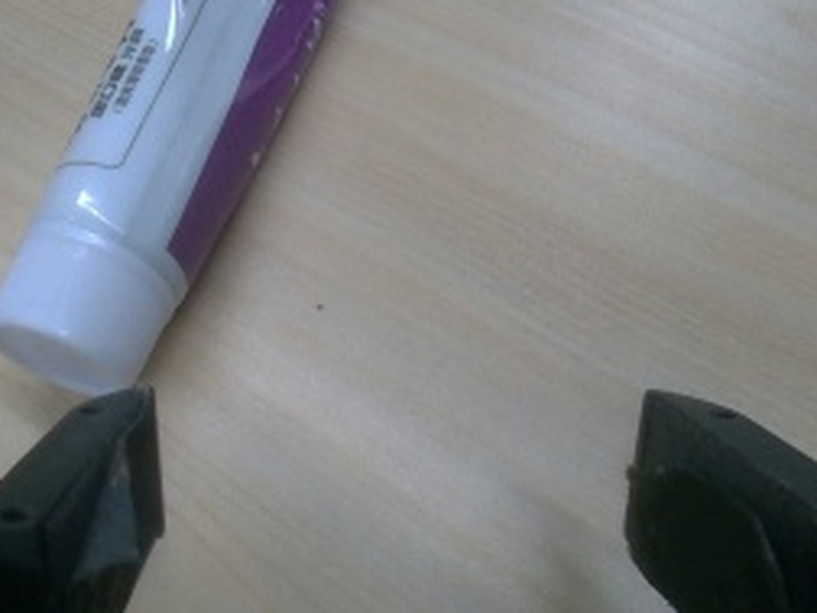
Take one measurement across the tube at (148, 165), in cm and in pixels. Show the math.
Actual size ≈ 3.2 cm
Opposite edges: (76, 130), (233, 208)
Apparent size = √((233 - 76)² + (208 - 130)²) = 175 px
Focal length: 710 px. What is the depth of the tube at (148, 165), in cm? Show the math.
Depth = focal length × actual size / apparent size = 710 × 3.2 / 175 = 13.0 cm
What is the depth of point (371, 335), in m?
0.141
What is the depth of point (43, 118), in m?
0.168
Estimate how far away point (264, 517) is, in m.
0.127
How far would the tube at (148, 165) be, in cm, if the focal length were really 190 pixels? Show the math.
Depth = focal length × actual size / apparent size = 190 × 3.2 / 175 = 3.5 cm
